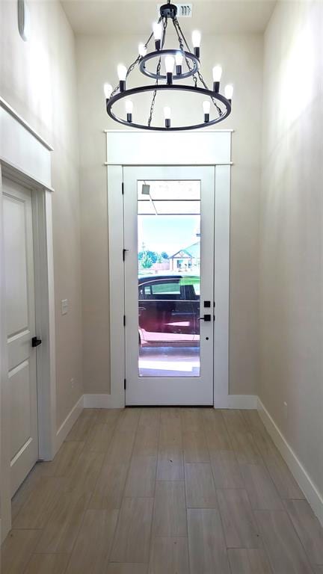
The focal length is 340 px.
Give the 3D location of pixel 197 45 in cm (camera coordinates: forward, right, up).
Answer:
(183, 19, 129)

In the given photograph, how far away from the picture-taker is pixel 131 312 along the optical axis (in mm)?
3488

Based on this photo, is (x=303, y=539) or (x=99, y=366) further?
(x=99, y=366)

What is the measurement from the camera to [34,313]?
8.32 ft

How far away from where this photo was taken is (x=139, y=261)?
3475 millimetres

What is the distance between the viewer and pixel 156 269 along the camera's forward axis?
347 centimetres

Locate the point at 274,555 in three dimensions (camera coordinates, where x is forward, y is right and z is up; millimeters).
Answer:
(1739, 572, -1365)

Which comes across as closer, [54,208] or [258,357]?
[54,208]

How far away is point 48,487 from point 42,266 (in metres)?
1.51

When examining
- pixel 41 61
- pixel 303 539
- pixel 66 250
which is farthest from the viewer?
pixel 66 250

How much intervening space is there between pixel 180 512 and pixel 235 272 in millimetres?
2138

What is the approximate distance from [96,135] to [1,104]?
66.4 inches

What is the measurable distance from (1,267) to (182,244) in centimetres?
198

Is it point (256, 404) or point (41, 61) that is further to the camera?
point (256, 404)

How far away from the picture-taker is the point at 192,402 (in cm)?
352

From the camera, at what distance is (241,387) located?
138 inches

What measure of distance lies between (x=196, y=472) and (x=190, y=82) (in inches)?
134

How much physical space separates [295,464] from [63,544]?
5.11 feet

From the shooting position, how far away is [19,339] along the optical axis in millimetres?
2273

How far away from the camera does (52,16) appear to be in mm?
2684

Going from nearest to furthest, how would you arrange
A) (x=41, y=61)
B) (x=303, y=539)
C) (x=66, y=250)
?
(x=303, y=539), (x=41, y=61), (x=66, y=250)

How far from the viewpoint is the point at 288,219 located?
8.45 ft

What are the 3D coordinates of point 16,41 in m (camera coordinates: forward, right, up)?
(2.04, -0.87, 1.46)
